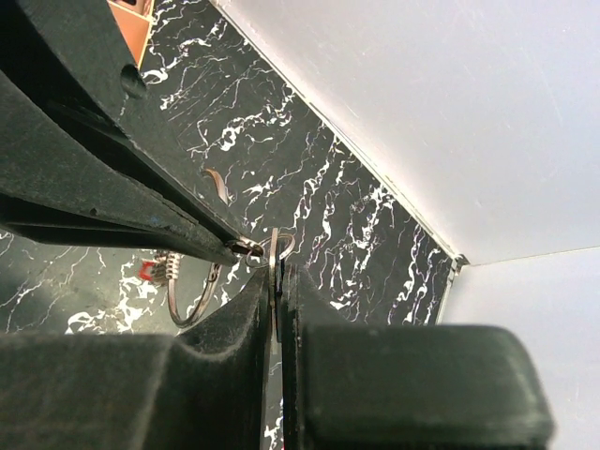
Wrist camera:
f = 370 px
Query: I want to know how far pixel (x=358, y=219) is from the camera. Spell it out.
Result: sixty-eight centimetres
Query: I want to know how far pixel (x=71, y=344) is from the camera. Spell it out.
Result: four centimetres
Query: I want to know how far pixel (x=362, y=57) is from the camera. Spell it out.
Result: sixty centimetres
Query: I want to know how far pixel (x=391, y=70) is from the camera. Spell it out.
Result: sixty centimetres
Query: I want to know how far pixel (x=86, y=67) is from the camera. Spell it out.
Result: nine centimetres
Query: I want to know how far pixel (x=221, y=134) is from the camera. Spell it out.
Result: fifty-five centimetres
